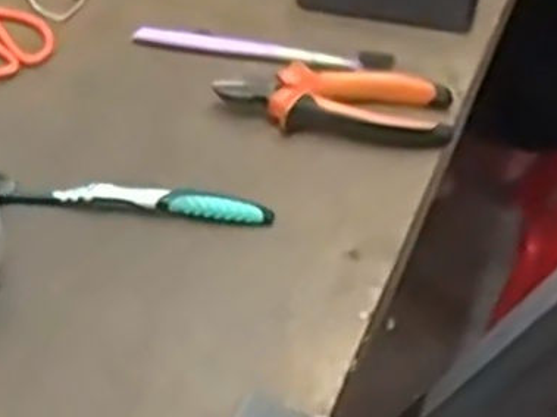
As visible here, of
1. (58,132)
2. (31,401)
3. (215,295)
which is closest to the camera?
(31,401)

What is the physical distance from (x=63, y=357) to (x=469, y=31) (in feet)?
1.286

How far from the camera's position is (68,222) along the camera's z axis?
1.813 feet

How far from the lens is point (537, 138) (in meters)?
1.206

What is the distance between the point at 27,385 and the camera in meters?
0.482

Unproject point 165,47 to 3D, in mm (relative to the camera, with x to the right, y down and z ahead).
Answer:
(-79, -112, 671)

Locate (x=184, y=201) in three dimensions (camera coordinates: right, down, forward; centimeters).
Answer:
(-5.6, -0.4, 56.2)

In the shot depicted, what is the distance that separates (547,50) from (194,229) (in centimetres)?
62.6

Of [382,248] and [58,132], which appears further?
[58,132]

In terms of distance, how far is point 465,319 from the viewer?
4.929ft

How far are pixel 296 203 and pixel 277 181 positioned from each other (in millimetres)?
22

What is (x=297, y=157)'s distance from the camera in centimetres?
60.5

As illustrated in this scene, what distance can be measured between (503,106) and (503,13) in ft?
1.490

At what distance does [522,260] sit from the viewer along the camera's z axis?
1.331 metres

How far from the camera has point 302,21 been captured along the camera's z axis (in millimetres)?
704

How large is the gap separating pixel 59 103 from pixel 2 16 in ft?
0.324

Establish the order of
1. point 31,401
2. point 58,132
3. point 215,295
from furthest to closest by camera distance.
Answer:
point 58,132
point 215,295
point 31,401

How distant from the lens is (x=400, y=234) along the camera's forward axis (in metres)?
0.573

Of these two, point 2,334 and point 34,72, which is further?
point 34,72

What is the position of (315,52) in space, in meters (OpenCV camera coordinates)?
(0.025, -0.108, 0.672)

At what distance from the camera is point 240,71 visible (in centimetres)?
65.1

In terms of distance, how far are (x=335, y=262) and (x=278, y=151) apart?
9.4 centimetres

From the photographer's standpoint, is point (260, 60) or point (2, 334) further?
point (260, 60)
